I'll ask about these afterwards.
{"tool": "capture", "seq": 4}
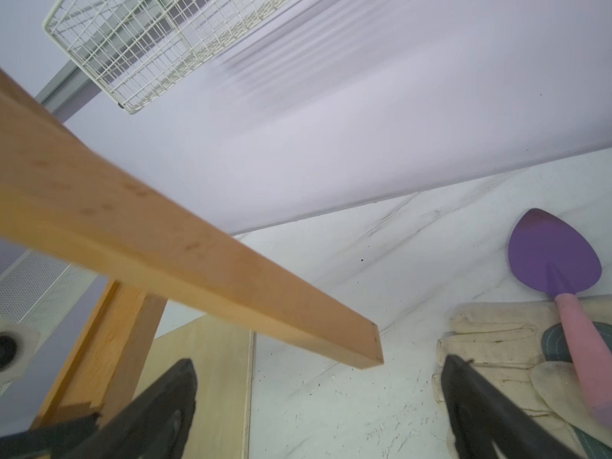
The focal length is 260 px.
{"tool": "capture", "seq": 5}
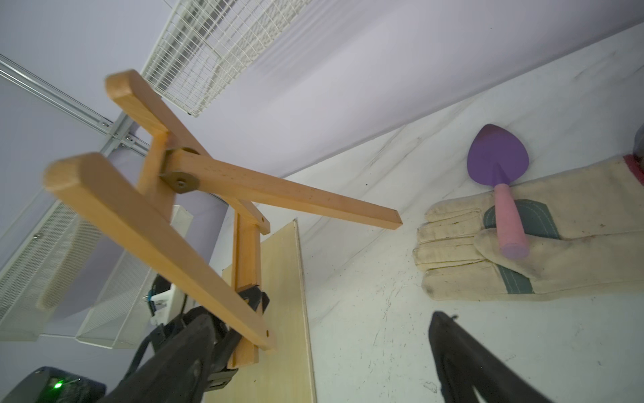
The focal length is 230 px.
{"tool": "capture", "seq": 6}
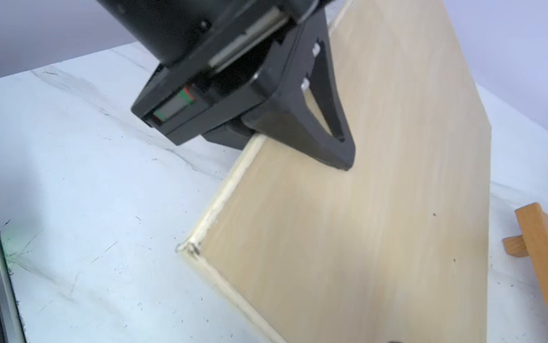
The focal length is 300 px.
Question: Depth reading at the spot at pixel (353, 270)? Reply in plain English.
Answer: I'd say 15.9 centimetres.

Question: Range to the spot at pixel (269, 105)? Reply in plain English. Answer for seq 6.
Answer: I'd estimate 11.6 centimetres.

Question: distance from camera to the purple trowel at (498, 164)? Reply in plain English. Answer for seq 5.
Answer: It's about 33.6 centimetres away.

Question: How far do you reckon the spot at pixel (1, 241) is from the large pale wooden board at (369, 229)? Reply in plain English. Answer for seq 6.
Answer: I'd say 32.5 centimetres.

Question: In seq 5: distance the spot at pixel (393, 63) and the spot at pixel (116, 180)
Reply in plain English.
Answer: Roughly 45.8 centimetres.

